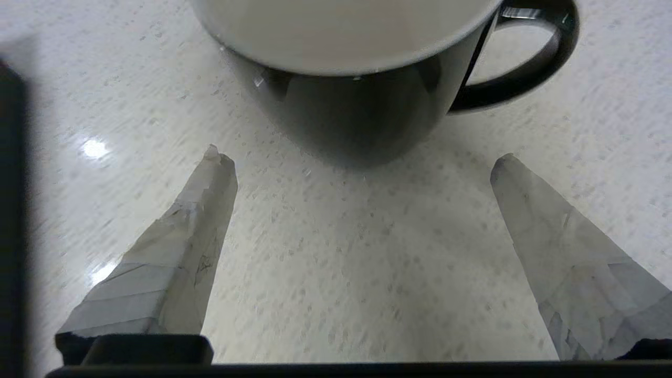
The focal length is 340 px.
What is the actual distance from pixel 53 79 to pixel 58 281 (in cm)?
12.2

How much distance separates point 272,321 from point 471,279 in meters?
0.090

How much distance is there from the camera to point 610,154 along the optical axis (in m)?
0.154

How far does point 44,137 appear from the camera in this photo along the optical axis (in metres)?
0.190

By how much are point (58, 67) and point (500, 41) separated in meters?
0.259

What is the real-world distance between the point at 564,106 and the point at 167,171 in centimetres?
20.3

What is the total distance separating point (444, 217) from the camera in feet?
0.508

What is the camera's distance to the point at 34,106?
0.648 ft

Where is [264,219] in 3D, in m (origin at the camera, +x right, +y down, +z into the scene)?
(-0.035, 0.015, 0.163)

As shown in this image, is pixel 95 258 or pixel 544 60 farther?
pixel 95 258

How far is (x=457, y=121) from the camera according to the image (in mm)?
166

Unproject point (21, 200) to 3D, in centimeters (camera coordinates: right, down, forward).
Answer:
(-17.0, 0.6, 18.0)

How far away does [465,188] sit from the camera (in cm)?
15.6

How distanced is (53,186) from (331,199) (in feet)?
0.493

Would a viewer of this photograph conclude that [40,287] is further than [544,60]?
Yes

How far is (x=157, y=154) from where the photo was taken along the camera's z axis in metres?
0.179

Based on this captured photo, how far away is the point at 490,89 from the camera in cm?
13.7

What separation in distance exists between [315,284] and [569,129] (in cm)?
14.1

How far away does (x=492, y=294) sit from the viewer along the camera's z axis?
0.470 feet

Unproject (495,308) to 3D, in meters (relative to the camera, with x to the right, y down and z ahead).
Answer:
(0.067, 0.051, 0.141)
